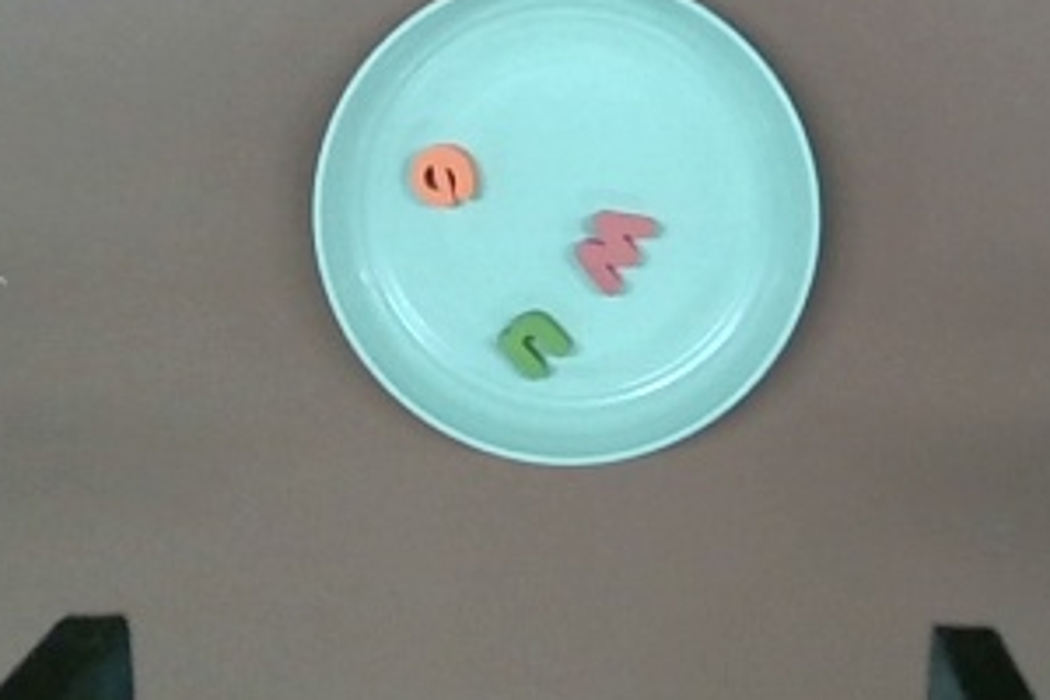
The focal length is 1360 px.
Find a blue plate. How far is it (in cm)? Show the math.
Location: (596, 89)
Edges: (316, 215), (817, 215)
Size in the image = 817 - 316 = 501 px
Actual size ~ 19.7 cm
Depth = focal length * actual size / size in the image = 1360 * 19.7 / 501 = 53.5 cm
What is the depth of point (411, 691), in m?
0.591
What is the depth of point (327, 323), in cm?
56.7
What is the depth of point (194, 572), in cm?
58.7
